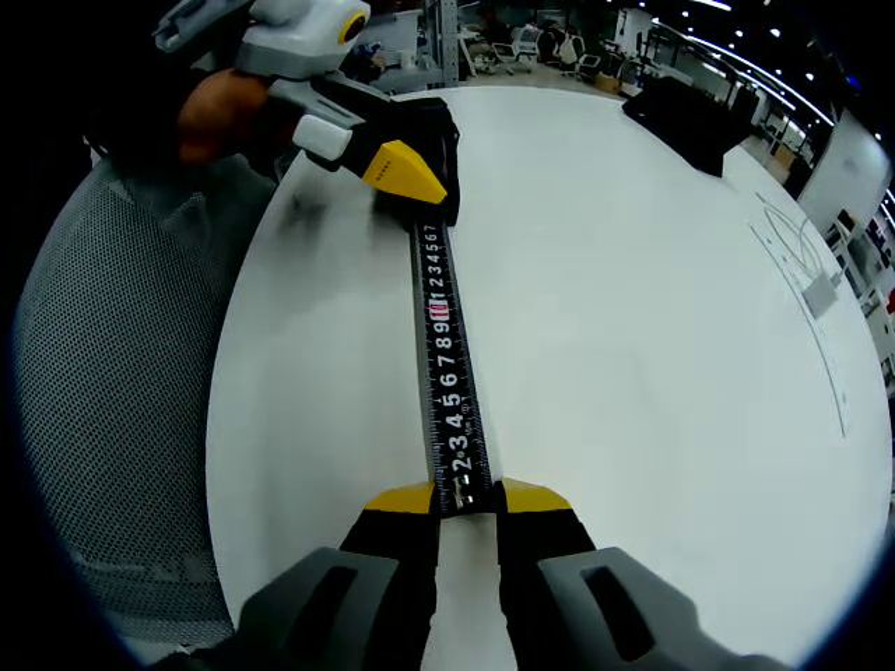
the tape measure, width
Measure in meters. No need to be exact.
0.02 meters
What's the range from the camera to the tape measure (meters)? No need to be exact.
0.13 meters
